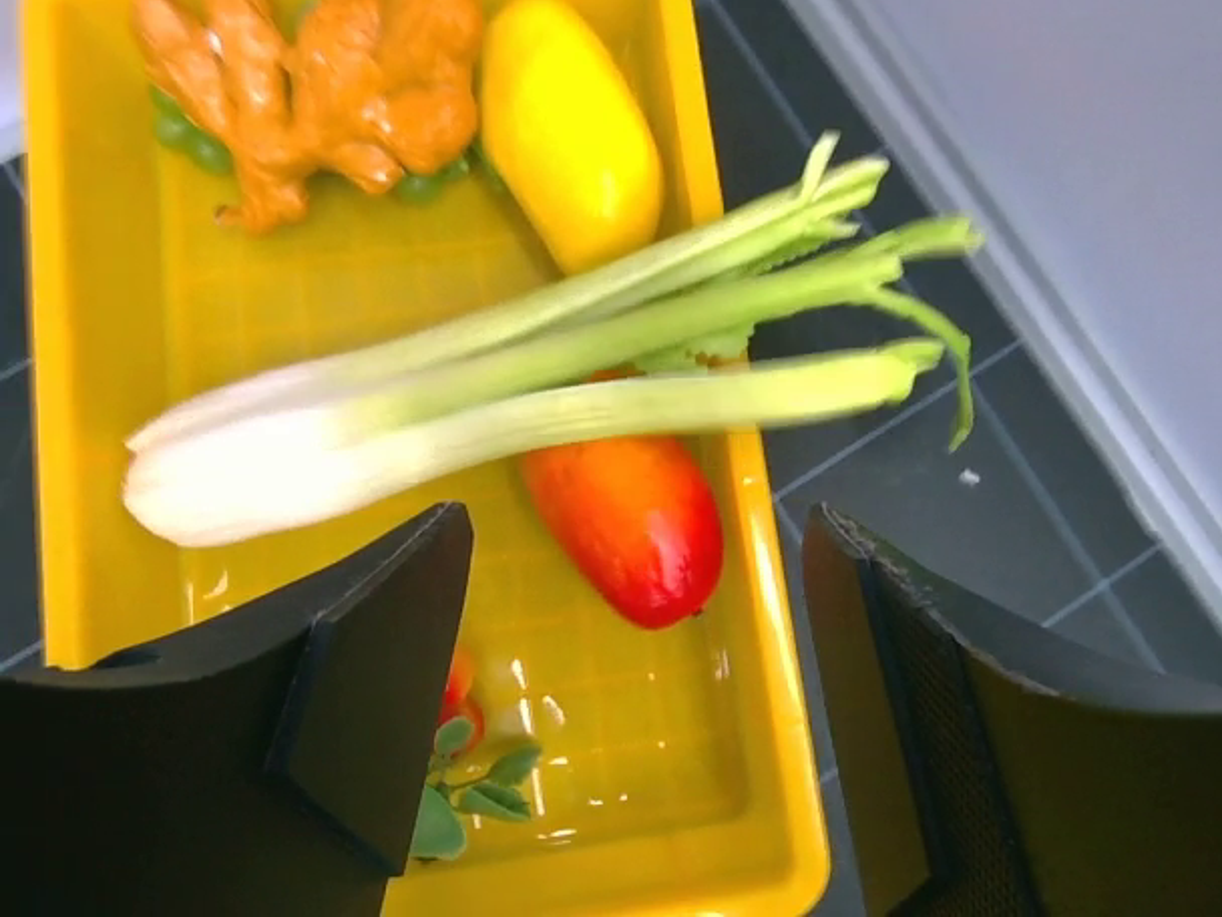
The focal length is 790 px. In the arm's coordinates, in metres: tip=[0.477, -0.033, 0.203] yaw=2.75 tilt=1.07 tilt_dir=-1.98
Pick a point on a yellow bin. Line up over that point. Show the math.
Yellow bin: at (672, 795)
Going straight down, the gripper lands at: (624, 553)
Offset right in the image ≈ 0.021 m
Offset up in the image ≈ -0.094 m
Image right, in the arm's axes = (cos(yaw), sin(yaw)) = (cos(2.75), sin(2.75)) = (-0.924, 0.382)
Image up, in the arm's axes = (-sin(yaw), cos(yaw)) = (-0.382, -0.924)
Move = offset right × image right + offset up × image up = 0.021 × (-0.924, 0.382) + (-0.094) × (-0.382, -0.924) = (0.017, 0.095) m
Goal = tip + move = (0.477, -0.033) + (0.017, 0.095) = (0.494, 0.062) m
Length of the move = √(0.017² + 0.095²) = 0.097 m
Lined up already (within 0.02 m)? 0.097 ≥ 0.02, so no
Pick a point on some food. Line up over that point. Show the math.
Food: at (368, 101)
Going straight down, the gripper lands at: (624, 553)
Offset right in the image ≈ -0.096 m
Offset up in the image ≈ 0.165 m
Image right, in the arm's axes = (cos(yaw), sin(yaw)) = (cos(2.75), sin(2.75)) = (-0.924, 0.382)
Image up, in the arm's axes = (-sin(yaw), cos(yaw)) = (-0.382, -0.924)
Move = offset right × image right + offset up × image up = -0.096 × (-0.924, 0.382) + 0.165 × (-0.382, -0.924) = (0.026, -0.189) m
Goal = tip + move = (0.477, -0.033) + (0.026, -0.189) = (0.503, -0.222) m
Length of the move = √(0.026² + (-0.189)²) = 0.191 m
Lined up already (within 0.02 m)? 0.191 ≥ 0.02, so no
